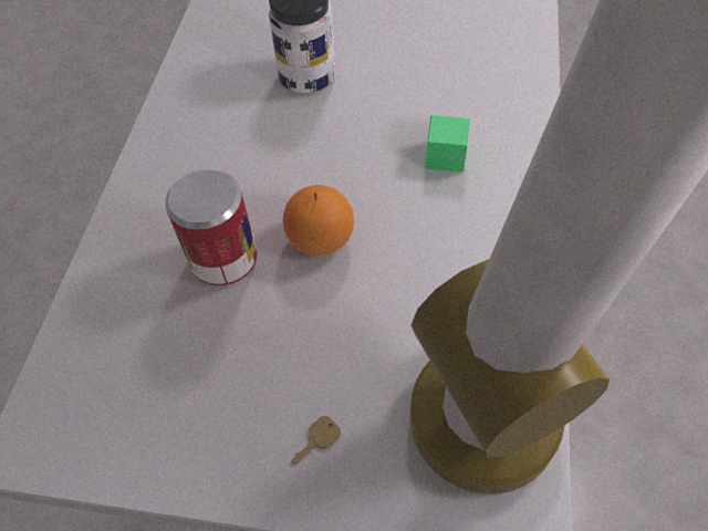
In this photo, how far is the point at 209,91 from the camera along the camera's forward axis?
0.90m

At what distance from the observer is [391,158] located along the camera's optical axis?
81.9cm

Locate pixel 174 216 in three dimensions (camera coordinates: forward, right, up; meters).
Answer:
(0.640, -0.171, 0.047)

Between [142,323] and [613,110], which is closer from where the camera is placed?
[613,110]

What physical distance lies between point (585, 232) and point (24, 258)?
1.71 meters

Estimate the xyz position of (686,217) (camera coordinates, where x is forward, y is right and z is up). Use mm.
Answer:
(1761, 866, 125)

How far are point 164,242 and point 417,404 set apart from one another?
345mm

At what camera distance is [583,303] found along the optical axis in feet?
1.29

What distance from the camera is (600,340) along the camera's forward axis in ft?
5.16

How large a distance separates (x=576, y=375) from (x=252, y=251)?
0.38 meters

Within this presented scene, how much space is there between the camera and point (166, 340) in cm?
69.0

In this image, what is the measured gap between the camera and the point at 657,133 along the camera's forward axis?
291 millimetres

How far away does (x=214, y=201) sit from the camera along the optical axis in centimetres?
64.7

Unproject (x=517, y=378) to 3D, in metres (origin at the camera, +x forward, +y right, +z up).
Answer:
(0.458, 0.111, -0.077)

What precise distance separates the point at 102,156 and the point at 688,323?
5.307 ft

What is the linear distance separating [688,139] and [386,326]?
430mm

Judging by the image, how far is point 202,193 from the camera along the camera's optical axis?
0.65 meters

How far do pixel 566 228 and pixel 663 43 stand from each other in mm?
110

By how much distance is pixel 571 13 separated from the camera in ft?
7.35
